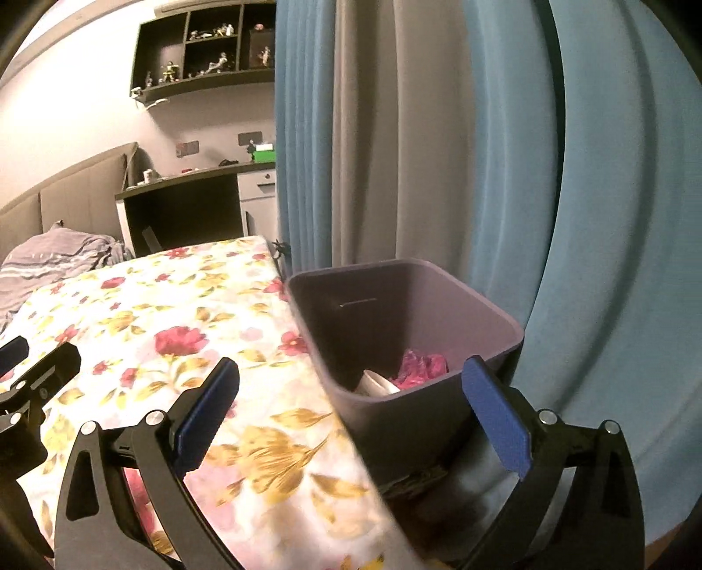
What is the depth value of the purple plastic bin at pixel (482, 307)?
Looks like 317 millimetres.
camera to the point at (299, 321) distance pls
About 274 millimetres from the camera.
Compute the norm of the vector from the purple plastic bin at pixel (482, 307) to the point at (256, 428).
Roughly 293 millimetres.
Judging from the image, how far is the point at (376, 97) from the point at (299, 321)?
Best guess: 388 millimetres.
